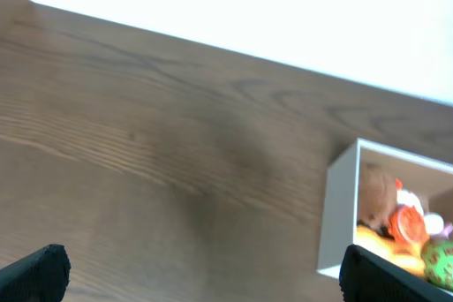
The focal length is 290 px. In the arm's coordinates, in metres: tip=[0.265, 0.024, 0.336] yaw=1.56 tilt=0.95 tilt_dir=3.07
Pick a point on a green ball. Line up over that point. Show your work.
Green ball: at (451, 260)
Spot straight below the gripper: (177, 300)
Error right in the picture ≈ 0.351 m
Error up in the picture ≈ 0.046 m
Picture right, in the arm's axes = (cos(yaw), sin(yaw)) = (cos(1.56), sin(1.56)) = (0.011, 1.000)
Picture up, in the arm's axes = (-sin(yaw), cos(yaw)) = (-1.000, 0.011)
Move = error right · picture right + error up · picture up = 0.351 · (0.011, 1.000) + 0.046 · (-1.000, 0.011) = (-0.042, 0.352) m
New position = tip + move = (0.265, 0.024) + (-0.042, 0.352) = (0.223, 0.376) m
Length of the move = √((-0.042)² + 0.352²) = 0.354 m
Lined up already (within 0.02 m)? 0.354 ≥ 0.02, so no
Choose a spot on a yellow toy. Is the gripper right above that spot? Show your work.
Yellow toy: at (401, 254)
Spot straight below the gripper: (177, 300)
Error right in the picture ≈ 0.298 m
Error up in the picture ≈ 0.054 m
Picture right, in the arm's axes = (cos(yaw), sin(yaw)) = (cos(1.56), sin(1.56)) = (0.011, 1.000)
Picture up, in the arm's axes = (-sin(yaw), cos(yaw)) = (-1.000, 0.011)
Move = error right · picture right + error up · picture up = 0.298 · (0.011, 1.000) + 0.054 · (-1.000, 0.011) = (-0.051, 0.299) m
New position = tip + move = (0.265, 0.024) + (-0.051, 0.299) = (0.214, 0.323) m
Length of the move = √((-0.051)² + 0.299²) = 0.303 m
Lined up (within 0.02 m)? 0.303 ≥ 0.02, so no
